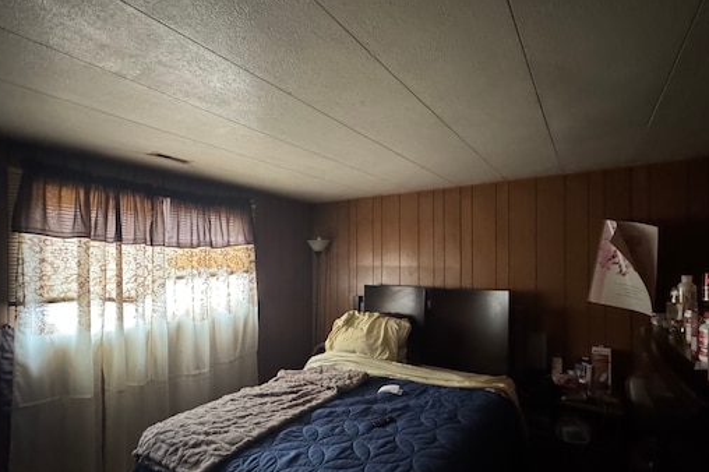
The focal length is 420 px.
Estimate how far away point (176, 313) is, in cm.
271.5
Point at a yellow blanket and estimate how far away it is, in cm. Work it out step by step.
Position in the image: (415, 373)
Edges: (309, 359), (515, 390)
Size in the image = sqrt((515 - 309)**2 + (390 - 359)**2) = 208 px
Real size ~ 130.2 cm
Distance from the camera = focal length * real size / size in the image = 420 * 130.2 / 208 = 262.9 cm
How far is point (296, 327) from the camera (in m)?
3.68
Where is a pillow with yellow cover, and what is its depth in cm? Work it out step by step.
Position in the image: (370, 335)
Edges: (328, 333), (408, 337)
Size in the image = sqrt((408 - 328)**2 + (337 - 333)**2) = 80 px
Real size ~ 57.0 cm
Distance from the camera = focal length * real size / size in the image = 420 * 57.0 / 80 = 299.2 cm
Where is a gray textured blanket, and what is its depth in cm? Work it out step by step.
Position in the image: (239, 419)
Edges: (136, 458), (362, 372)
Size in the image = sqrt((362 - 136)**2 + (458 - 372)**2) = 242 px
Real size ~ 111.1 cm
Distance from the camera = focal length * real size / size in the image = 420 * 111.1 / 242 = 192.8 cm
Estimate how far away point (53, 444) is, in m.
2.16
